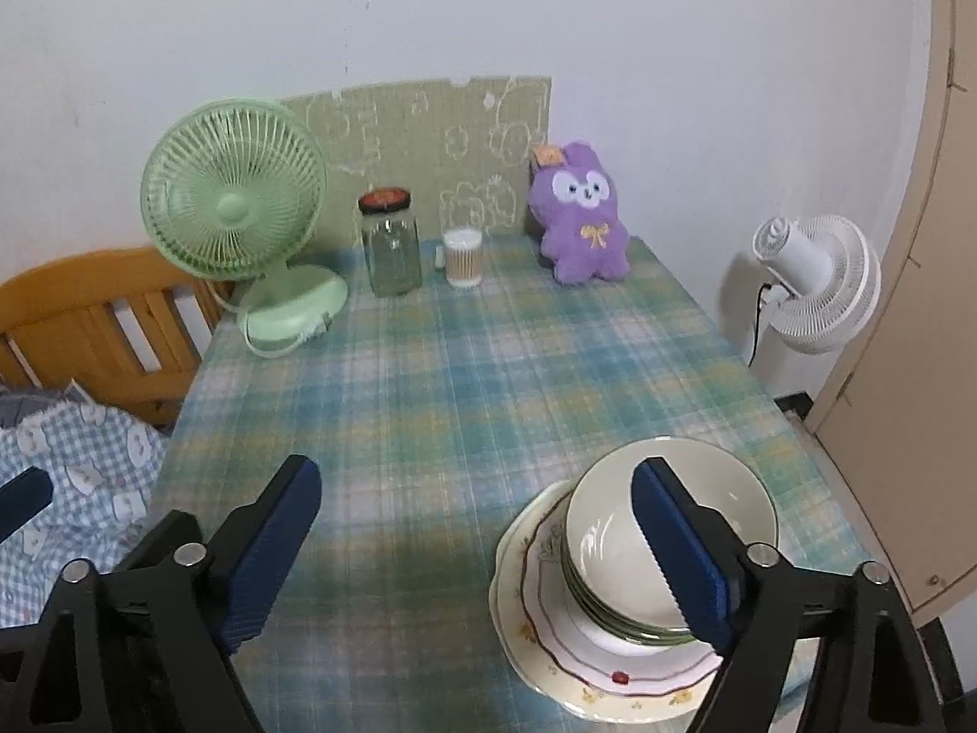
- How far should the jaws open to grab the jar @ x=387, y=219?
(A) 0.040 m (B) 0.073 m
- (B)
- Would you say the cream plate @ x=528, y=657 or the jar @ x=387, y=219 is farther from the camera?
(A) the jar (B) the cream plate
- (A)
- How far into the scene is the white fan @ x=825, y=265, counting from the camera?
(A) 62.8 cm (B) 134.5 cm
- (A)
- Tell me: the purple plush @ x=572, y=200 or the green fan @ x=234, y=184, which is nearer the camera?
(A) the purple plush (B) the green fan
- (B)
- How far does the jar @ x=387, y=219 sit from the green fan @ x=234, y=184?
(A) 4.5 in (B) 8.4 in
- (B)
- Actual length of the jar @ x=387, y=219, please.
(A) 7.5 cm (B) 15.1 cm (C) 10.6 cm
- (B)
